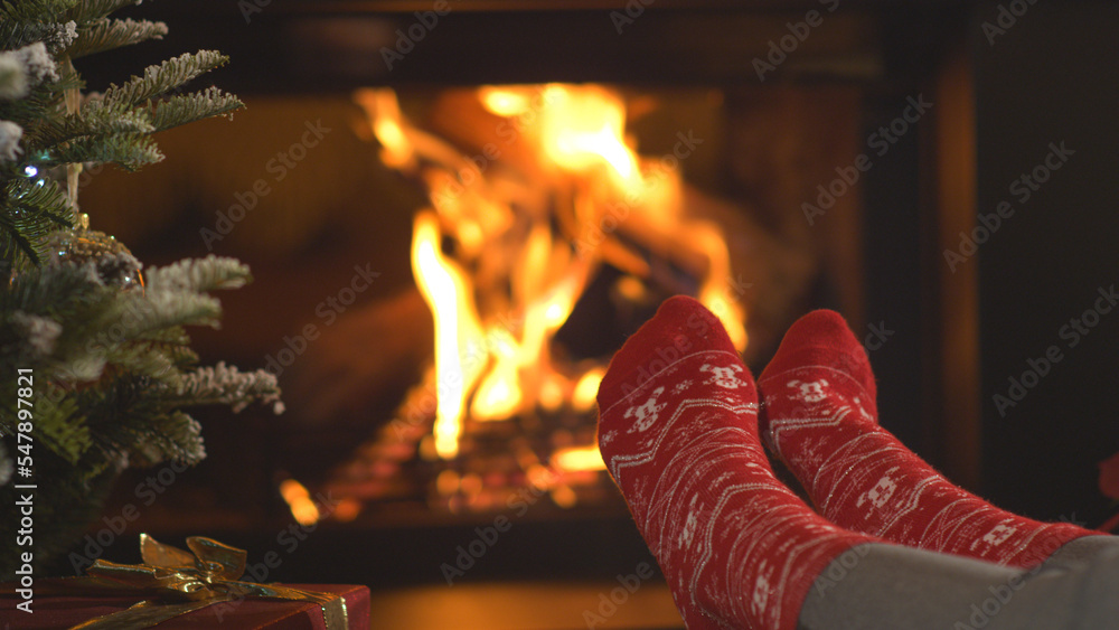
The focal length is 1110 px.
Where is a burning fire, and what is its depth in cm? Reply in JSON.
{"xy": [536, 248], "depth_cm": 128.5}
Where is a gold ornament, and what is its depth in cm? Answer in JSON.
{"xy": [96, 255], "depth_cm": 66.8}
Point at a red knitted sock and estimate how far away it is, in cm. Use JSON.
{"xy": [875, 459], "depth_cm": 81.3}
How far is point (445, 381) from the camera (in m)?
1.268
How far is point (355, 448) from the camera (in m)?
1.263
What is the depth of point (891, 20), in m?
1.179
